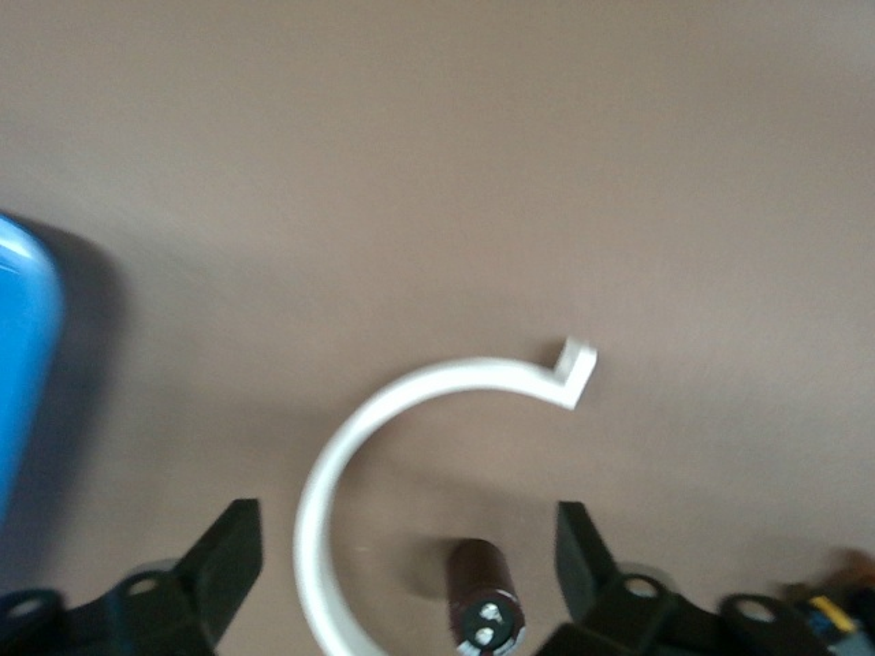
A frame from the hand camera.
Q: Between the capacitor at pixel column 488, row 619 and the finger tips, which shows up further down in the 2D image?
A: The capacitor at pixel column 488, row 619
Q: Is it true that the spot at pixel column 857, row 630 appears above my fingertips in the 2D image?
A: No
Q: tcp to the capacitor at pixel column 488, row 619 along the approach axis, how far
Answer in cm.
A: 2.9 cm
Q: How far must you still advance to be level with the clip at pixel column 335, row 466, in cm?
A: 5.9 cm
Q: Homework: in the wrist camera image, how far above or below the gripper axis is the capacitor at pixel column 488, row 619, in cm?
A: Down 4.8 cm
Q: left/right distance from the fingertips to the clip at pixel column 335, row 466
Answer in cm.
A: Left 3.4 cm
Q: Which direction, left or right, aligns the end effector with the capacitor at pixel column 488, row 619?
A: Right
